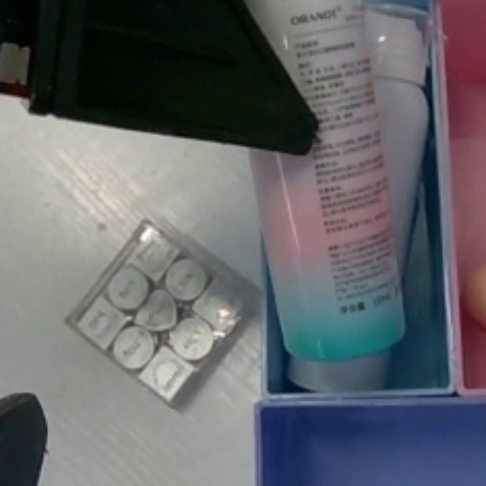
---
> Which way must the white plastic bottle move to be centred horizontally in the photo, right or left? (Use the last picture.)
left
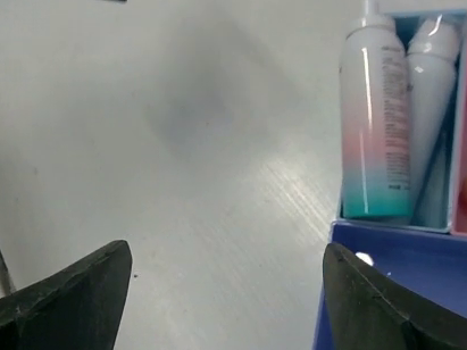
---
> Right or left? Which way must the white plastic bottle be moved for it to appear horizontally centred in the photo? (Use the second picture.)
left
